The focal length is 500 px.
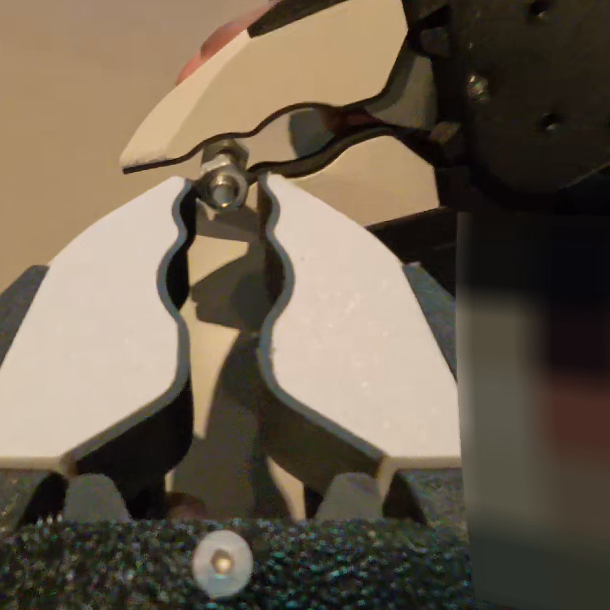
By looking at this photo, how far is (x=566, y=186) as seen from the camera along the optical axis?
15.3 cm

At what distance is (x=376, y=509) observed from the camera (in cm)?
6.5

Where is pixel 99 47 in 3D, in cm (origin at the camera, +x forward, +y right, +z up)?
(26.2, -12.3, 15.4)

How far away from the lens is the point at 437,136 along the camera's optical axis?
148mm

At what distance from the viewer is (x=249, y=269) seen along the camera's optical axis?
0.224 metres

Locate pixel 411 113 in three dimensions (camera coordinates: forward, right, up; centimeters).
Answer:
(16.3, 3.4, 6.4)

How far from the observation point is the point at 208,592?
0.053m

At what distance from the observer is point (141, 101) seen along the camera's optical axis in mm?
250

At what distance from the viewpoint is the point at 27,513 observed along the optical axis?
0.191ft

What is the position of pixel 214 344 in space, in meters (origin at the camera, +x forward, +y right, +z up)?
(0.215, -0.040, -0.015)

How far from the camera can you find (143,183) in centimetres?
23.8

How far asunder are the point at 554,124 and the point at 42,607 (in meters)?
0.155

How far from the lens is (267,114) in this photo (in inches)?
5.28
